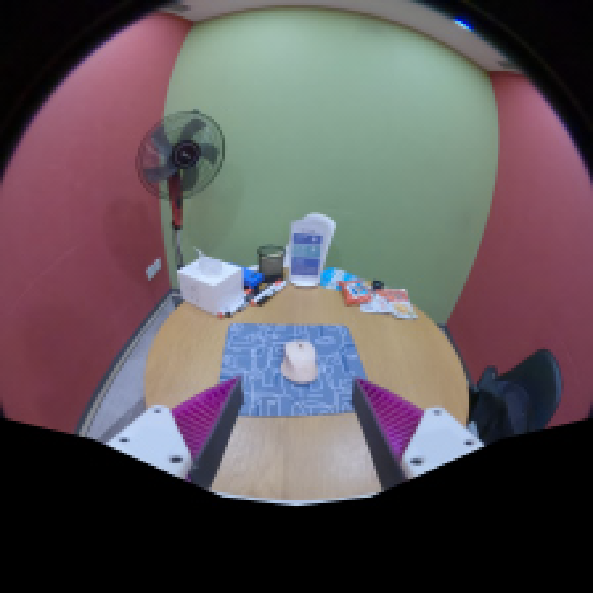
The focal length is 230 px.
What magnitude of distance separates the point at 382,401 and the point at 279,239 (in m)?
1.46

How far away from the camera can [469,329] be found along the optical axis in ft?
4.65

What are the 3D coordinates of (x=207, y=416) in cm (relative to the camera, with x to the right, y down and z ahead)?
(-4.5, 6.1, 9.9)

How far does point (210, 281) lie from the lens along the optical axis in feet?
1.77

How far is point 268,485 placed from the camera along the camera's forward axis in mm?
256

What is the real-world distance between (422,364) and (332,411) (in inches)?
10.77

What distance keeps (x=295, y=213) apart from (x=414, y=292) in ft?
3.52

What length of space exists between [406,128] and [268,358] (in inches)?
57.06

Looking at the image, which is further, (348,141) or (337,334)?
(348,141)

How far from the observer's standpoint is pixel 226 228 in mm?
1481

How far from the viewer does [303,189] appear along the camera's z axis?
4.268 feet

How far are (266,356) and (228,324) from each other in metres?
0.14

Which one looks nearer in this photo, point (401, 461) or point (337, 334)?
point (401, 461)

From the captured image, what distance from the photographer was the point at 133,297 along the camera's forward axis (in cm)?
130.5

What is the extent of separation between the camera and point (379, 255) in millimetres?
1498

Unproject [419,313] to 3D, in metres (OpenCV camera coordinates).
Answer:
(0.399, 0.058, 0.679)

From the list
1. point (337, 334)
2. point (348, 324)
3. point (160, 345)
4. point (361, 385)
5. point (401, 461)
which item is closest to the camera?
point (401, 461)

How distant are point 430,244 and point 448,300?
1.873 feet

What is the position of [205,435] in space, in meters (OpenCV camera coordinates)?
(-0.041, 0.062, 0.083)

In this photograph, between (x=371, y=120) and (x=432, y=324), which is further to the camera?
(x=371, y=120)

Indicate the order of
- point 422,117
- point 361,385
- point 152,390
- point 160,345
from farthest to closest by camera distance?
point 422,117 → point 160,345 → point 152,390 → point 361,385

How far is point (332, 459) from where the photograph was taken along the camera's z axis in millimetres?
305

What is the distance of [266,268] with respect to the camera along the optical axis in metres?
0.71
